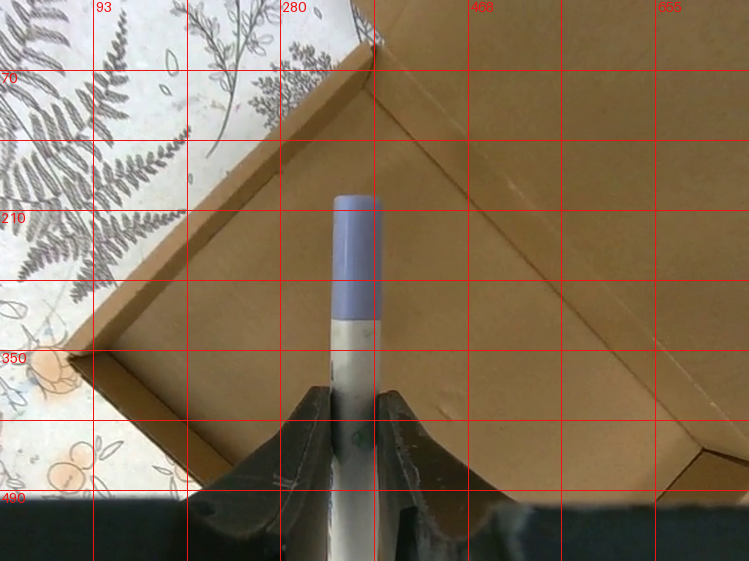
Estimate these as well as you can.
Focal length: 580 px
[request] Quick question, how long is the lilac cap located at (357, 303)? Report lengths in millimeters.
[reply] The span of the lilac cap located at (357, 303) along its longest direction is 30 mm.
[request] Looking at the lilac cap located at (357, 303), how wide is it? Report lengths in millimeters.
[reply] A grasp on the lilac cap located at (357, 303) requires a jaw opening of about 12 mm.
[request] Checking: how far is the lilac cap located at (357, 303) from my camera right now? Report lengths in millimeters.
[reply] The range from the camera to the lilac cap located at (357, 303) is 141 mm.
